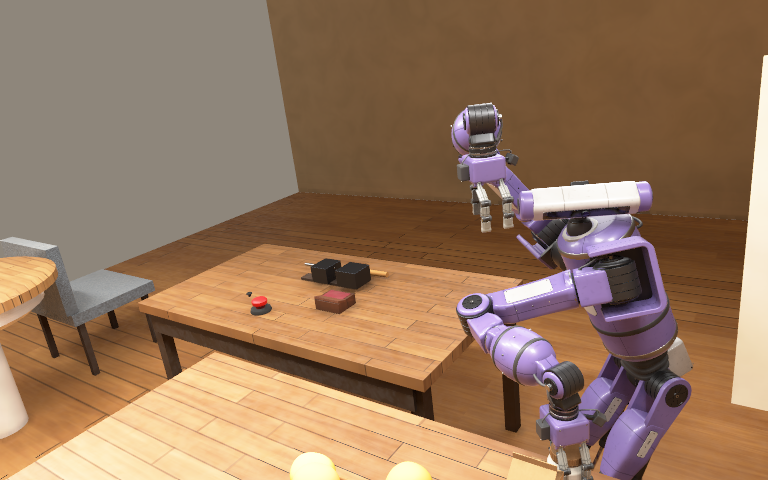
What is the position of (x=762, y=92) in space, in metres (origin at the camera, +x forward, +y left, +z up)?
(1.225, -0.808, 0.315)

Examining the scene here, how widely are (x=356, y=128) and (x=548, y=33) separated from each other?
268.5 centimetres

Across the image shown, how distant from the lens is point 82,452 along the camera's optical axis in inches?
67.81

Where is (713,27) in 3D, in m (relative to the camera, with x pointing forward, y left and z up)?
(4.863, -2.793, 1.801)

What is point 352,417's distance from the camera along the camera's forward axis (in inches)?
68.08

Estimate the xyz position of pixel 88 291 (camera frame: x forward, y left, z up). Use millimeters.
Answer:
(4083, 2103, -367)

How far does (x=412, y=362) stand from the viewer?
6.816ft

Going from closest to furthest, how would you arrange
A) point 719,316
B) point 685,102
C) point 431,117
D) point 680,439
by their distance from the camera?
point 680,439 → point 719,316 → point 685,102 → point 431,117

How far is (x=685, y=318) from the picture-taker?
3.702m

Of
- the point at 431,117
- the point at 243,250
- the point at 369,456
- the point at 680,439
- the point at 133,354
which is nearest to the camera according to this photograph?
the point at 369,456

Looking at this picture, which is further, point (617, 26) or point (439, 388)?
point (617, 26)

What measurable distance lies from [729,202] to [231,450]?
5162mm

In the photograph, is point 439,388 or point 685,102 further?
point 685,102

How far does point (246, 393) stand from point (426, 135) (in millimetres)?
5281

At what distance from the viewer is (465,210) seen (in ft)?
21.354

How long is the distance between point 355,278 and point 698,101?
404.7 cm

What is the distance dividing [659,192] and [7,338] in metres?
5.922

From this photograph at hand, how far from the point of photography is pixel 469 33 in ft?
19.988

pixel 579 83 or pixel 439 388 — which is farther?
pixel 579 83

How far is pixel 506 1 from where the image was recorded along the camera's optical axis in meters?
5.764

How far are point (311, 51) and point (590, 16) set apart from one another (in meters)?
3.500

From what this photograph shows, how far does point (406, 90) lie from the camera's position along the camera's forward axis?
266.09 inches

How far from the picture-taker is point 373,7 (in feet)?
21.783
